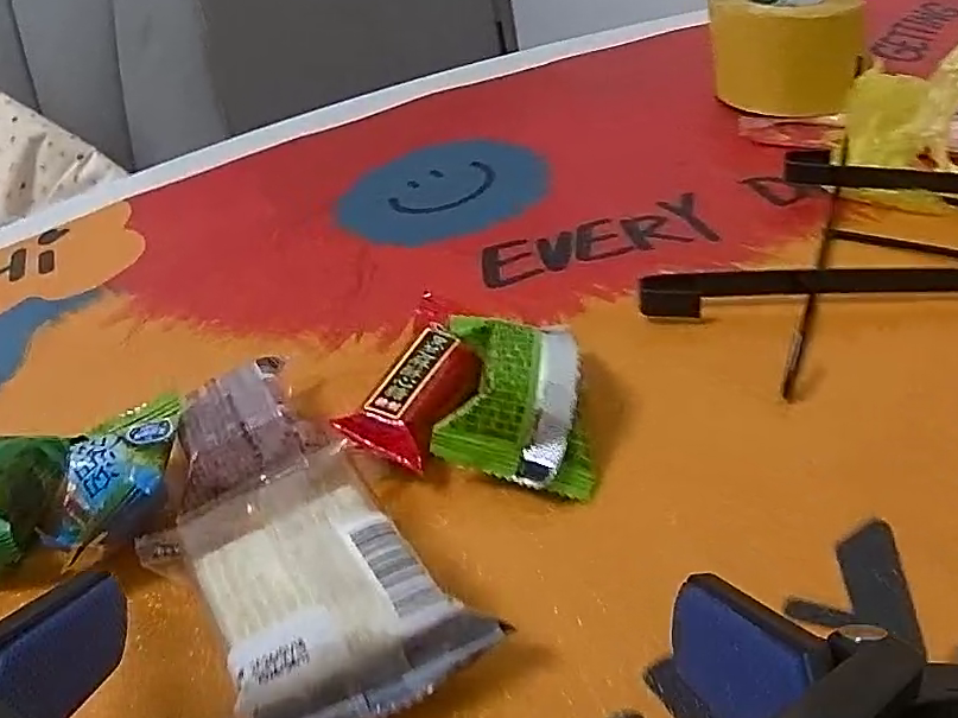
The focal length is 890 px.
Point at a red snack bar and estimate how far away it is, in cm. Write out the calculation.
Location: (435, 373)
Endpoints: (372, 451), (465, 344)
Size in the image = sqrt((465 - 372)**2 + (451 - 344)**2) = 142 px
Actual size ~ 4.2 cm
Depth = focal length * actual size / size in the image = 890 * 4.2 / 142 = 26.3 cm
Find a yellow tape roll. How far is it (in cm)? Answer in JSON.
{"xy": [791, 40], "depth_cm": 35.0}
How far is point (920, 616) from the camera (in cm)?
17.8
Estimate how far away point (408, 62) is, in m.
1.890
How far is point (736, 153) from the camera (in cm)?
35.7
